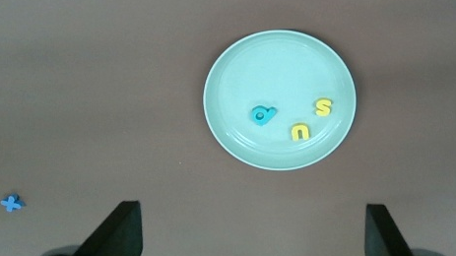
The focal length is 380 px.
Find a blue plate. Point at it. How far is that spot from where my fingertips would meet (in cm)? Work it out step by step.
Where the fingertips would meet: pixel (256, 212), depth ≈ 16.4 cm
Blue plate: pixel (281, 92), depth ≈ 51.3 cm
Forward = object depth - fingertip depth = 51.3 - 16.4 = 34.9 cm
Right of the fingertips ≈ 1.0 cm
Down from the fingertips ≈ -3.5 cm
Total distance = √(forward² + right² + down²) = √(34.9² + 1.0² + (-3.5)²) = 35.1 cm
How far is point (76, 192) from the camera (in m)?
0.576
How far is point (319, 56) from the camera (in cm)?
49.2
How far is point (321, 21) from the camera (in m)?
0.484
